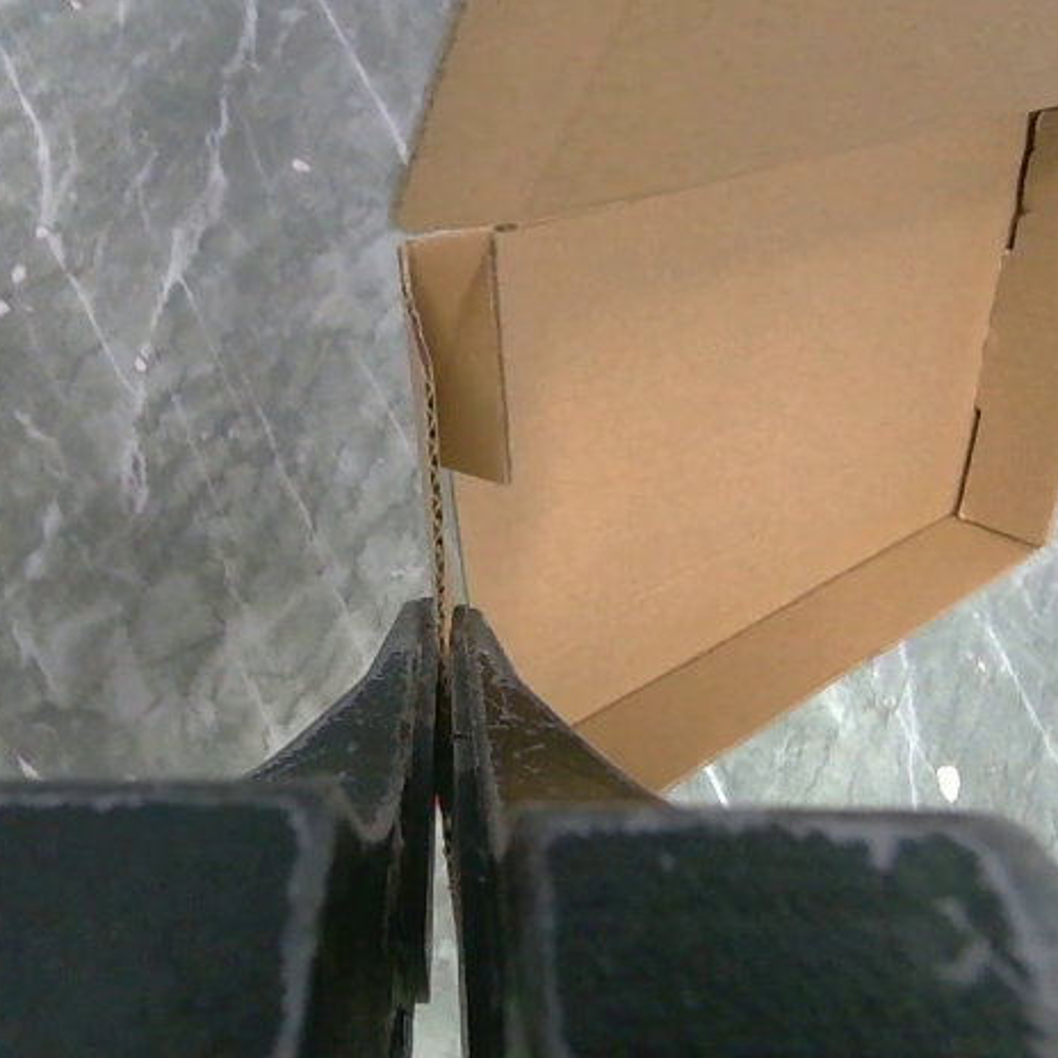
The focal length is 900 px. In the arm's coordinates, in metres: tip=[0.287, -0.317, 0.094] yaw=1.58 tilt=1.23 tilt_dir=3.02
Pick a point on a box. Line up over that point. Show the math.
Box: at (762, 270)
Spot straight below the gripper: (357, 694)
Offset right in the picture ≈ 0.074 m
Offset up in the picture ≈ 0.089 m
Picture right, in the arm's axes = (cos(yaw), sin(yaw)) = (cos(1.58), sin(1.58)) = (-0.009, 1.000)
Picture up, in the arm's axes = (-sin(yaw), cos(yaw)) = (-1.000, -0.009)
Move = offset right * picture right + offset up * picture up = 0.074 * (-0.009, 1.000) + 0.089 * (-1.000, -0.009) = (-0.090, 0.073) m
Goal = tip + move = (0.287, -0.317) + (-0.090, 0.073) = (0.197, -0.244) m
Length of the move = sqrt((-0.090)^2 + 0.073^2) = 0.116 m
Already lined up (within 0.02 m)? 0.116 >= 0.02, so no
